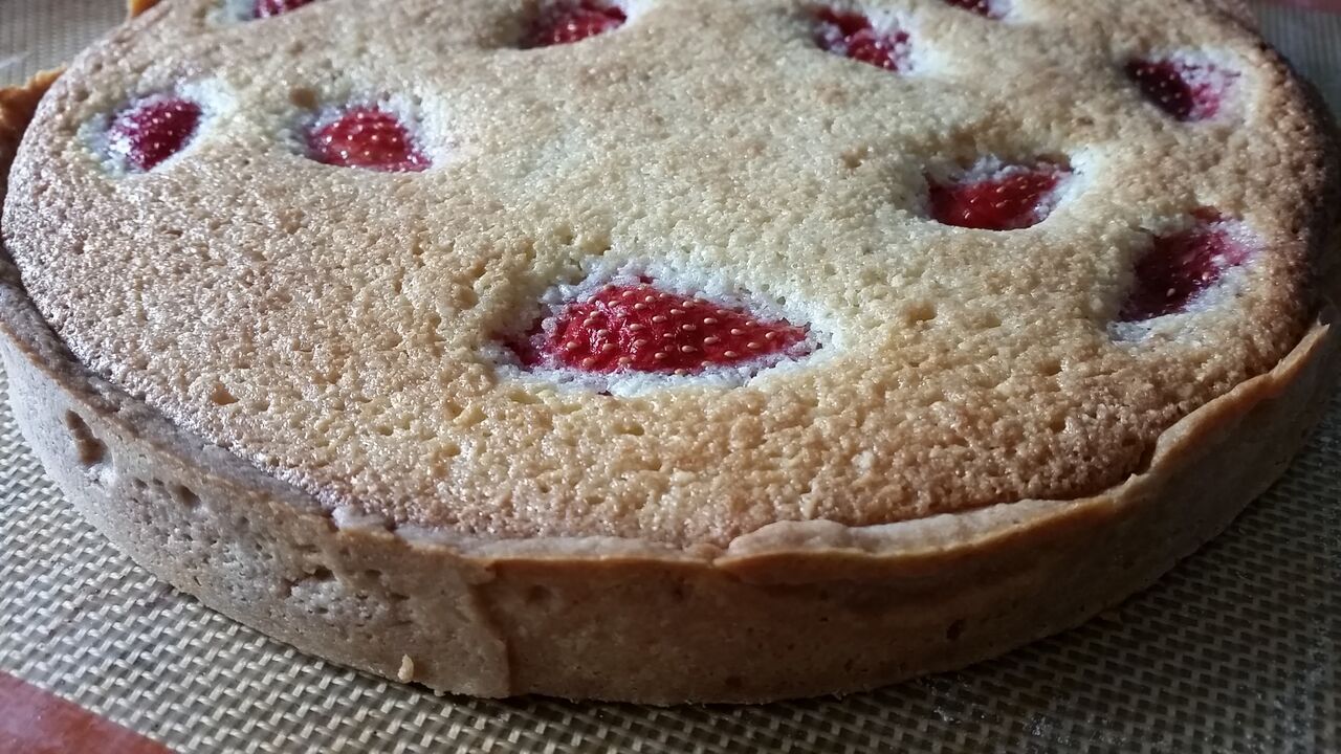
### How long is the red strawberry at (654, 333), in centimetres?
3.6 cm

